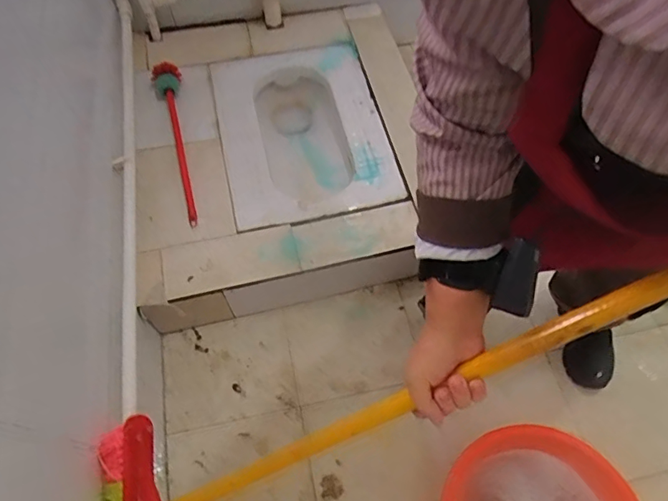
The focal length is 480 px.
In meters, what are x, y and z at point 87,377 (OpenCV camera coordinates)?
(-0.470, 0.242, 0.925)

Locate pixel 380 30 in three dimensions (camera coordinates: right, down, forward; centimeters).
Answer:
(14.3, -67.8, 149.6)

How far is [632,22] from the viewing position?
17.6 centimetres

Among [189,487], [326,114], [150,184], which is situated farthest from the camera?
[326,114]

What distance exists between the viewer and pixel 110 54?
1224mm

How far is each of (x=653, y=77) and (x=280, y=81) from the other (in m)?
1.358

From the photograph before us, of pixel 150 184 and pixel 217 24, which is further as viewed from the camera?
pixel 217 24

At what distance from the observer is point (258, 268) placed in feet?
3.612

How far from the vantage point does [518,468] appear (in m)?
1.004

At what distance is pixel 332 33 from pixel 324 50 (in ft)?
0.200

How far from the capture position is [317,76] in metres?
1.487

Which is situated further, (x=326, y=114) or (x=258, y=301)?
(x=326, y=114)

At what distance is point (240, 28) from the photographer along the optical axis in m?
1.489

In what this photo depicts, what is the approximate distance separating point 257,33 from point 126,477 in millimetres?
1285

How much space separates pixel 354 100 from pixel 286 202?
358 mm

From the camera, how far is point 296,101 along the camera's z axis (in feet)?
4.786

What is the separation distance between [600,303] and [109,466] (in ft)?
2.293

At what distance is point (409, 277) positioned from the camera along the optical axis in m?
1.258

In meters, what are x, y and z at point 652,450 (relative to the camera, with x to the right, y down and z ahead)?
(0.712, 0.448, 1.083)

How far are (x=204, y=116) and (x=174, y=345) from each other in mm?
616

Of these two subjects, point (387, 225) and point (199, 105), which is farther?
point (199, 105)

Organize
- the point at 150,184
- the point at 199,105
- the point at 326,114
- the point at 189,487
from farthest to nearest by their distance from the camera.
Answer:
1. the point at 326,114
2. the point at 199,105
3. the point at 150,184
4. the point at 189,487

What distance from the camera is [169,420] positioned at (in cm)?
110.7
